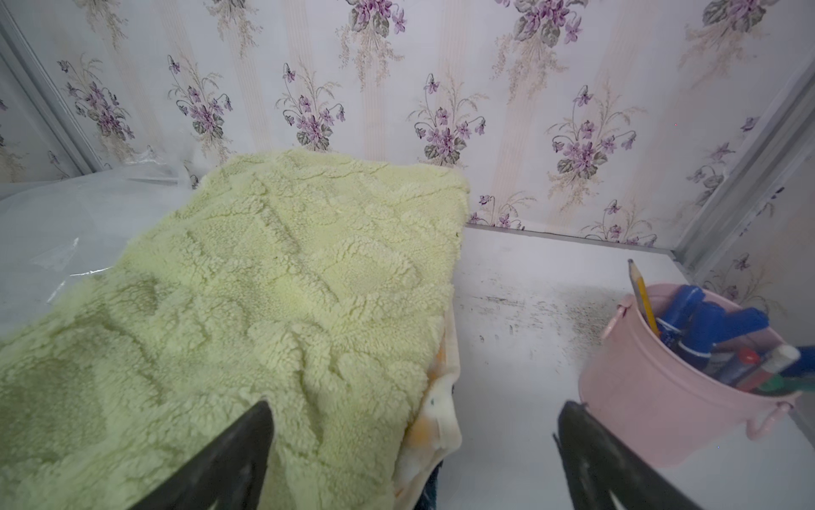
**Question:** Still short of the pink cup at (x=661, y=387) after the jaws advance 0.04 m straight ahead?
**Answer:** Yes.

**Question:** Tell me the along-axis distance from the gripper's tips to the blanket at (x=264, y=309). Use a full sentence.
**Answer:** In the gripper's forward direction, the gap from the tips to the blanket at (x=264, y=309) measures 0.096 m.

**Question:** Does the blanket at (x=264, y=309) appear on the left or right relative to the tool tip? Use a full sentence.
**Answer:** Compared with the jaws, the blanket at (x=264, y=309) is off to the left.

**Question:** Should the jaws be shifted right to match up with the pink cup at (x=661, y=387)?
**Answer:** Yes.

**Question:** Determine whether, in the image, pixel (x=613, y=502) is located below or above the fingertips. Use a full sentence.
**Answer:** In the image, pixel (x=613, y=502) is below the fingertips.

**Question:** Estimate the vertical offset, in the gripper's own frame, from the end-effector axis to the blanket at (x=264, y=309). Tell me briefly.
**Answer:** It's 0.032 m down.

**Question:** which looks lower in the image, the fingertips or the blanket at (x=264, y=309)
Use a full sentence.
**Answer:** In the image, the fingertips appear lower than the blanket at (x=264, y=309).

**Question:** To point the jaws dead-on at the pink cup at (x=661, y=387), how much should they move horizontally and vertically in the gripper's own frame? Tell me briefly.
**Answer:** Shift 0.180 m right and 0.084 m down.

